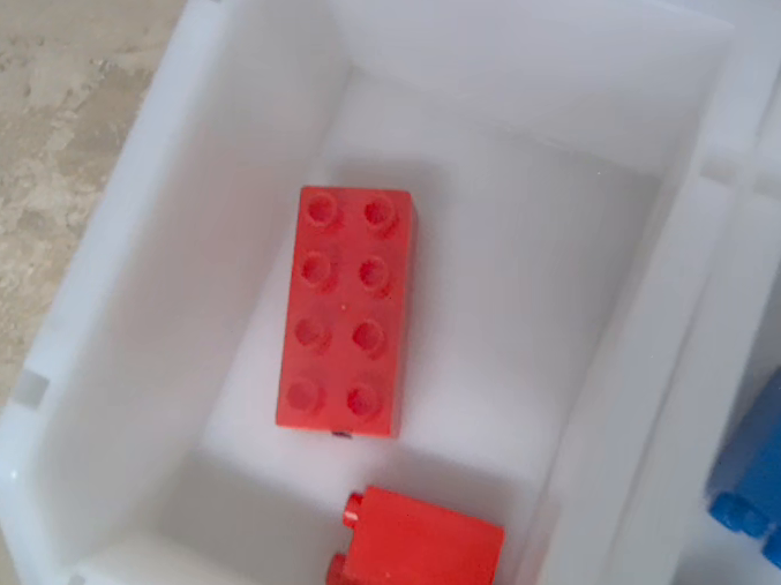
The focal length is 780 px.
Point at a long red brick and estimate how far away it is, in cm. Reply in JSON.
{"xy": [344, 310], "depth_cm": 21.2}
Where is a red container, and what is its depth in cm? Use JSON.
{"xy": [128, 320], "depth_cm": 17.2}
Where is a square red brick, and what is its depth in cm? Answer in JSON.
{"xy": [419, 568], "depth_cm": 20.1}
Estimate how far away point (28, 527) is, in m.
0.17
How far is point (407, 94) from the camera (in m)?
0.24
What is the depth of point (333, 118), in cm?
24.1
